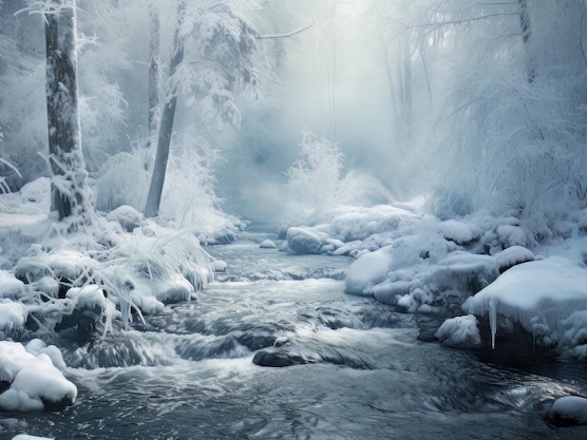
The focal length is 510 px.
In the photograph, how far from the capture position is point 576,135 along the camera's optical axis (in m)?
11.7

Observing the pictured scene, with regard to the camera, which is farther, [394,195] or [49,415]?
[394,195]

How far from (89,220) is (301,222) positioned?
48.0 feet

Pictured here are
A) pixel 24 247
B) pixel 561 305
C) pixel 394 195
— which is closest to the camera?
pixel 561 305

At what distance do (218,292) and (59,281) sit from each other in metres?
3.77

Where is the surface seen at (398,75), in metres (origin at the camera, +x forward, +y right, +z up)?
(33.61, 6.87, 9.46)

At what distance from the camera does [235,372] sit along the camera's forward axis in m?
6.67

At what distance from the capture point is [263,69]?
1387 cm

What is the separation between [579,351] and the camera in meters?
6.80

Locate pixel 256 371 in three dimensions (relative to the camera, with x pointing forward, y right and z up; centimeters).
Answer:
(671, -49, -199)

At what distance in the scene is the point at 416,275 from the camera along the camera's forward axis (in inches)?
435

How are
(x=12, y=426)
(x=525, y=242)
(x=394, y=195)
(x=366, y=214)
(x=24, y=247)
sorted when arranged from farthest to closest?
(x=394, y=195) → (x=366, y=214) → (x=525, y=242) → (x=24, y=247) → (x=12, y=426)

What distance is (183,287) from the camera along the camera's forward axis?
10.4 metres

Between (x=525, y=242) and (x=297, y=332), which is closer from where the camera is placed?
(x=297, y=332)

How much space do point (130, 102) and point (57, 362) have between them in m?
22.9

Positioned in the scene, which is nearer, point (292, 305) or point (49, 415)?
point (49, 415)

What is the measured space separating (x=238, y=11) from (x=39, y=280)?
831cm

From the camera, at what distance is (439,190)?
14530mm

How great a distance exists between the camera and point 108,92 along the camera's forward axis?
72.2ft

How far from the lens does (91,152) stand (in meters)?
22.1

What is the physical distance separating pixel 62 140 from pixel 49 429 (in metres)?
6.04

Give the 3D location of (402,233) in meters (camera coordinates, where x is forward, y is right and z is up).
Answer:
(16.15, 3.44, -0.43)

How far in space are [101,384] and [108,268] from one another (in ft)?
8.06
